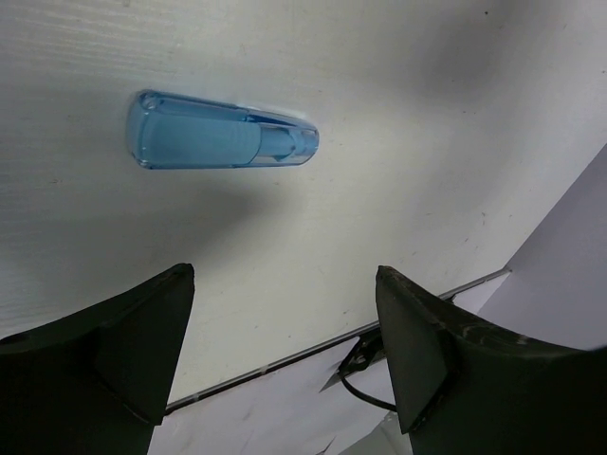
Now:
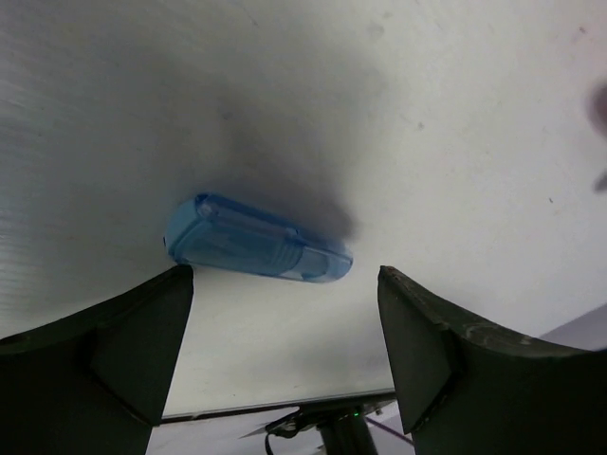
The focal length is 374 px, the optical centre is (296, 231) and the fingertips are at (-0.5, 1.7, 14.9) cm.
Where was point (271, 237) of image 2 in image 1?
[223, 120]
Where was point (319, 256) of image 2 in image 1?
[280, 132]
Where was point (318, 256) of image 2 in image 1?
[279, 132]
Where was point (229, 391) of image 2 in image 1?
[283, 332]
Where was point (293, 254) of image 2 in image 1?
[253, 135]
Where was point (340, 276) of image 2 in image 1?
[312, 150]
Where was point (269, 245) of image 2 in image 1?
[224, 129]
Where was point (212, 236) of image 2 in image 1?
[165, 129]
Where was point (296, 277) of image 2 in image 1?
[269, 162]
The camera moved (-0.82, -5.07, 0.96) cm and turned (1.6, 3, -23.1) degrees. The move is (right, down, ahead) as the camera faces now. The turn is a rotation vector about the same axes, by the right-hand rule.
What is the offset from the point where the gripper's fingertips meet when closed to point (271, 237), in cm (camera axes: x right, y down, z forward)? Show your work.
Same point in image 1: (223, 120)
Lens distortion: small
With the camera's turn undone = (223, 120) rotated by (-1.6, -3, 23.1) degrees = (251, 107)
Shift in y = 107 - 237 = -130 px
Pixels from centre = 107 - 231 = -124 px
Depth = (focal length · move down - pixels from centre · move ahead) / shift = (374 · (-5.07) - (-124) · 0.96) / (-130) = (-1896.18 - (-119.04)) / (-130) = -1777.14 / (-130) = 13.7 cm
Right of the camera = (x - centre x) · depth / focal length = (271 - 296) · 13.7 / 374 = -0.9 cm
Down from the camera = (y - centre y) · depth / focal length = (237 - 231) · 13.7 / 374 = 0.2 cm
From the fingertips = (right, down, depth) - fingertips = (-0.9, 0.2, 13.7) - (-0.5, 1.7, 14.9) = (-0.4, -1.5, -1.2) cm
Between the fingers? no
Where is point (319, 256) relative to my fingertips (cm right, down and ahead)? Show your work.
Same point in image 1: (280, 132)
Lens distortion: small
With the camera's turn undone = (280, 132) rotated by (-1.6, -3, 23.1) degrees = (299, 141)
Shift in y = 141 - 256 = -115 px
Pixels from centre = 141 - 231 = -90 px
Depth = (focal length · move down - pixels from centre · move ahead) / shift = (374 · (-5.07) - (-90) · 0.96) / (-115) = (-1896.18 - (-86.4)) / (-115) = -1809.78 / (-115) = 15.7 cm
Right of the camera = (x - centre x) · depth / focal length = (319 - 296) · 15.7 / 374 = 1.0 cm
Down from the camera = (y - centre y) · depth / focal length = (256 - 231) · 15.7 / 374 = 1.0 cm
From the fingertips = (right, down, depth) - fingertips = (1.0, 1.0, 15.7) - (-0.5, 1.7, 14.9) = (1.5, -0.7, 0.8) cm
Between the fingers? maybe
